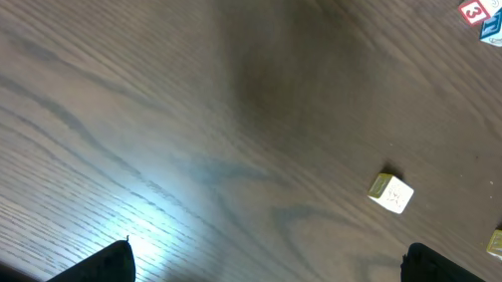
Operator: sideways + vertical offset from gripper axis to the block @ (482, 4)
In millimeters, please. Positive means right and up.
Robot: 241, 56
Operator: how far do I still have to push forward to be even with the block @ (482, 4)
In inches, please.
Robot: 12.8
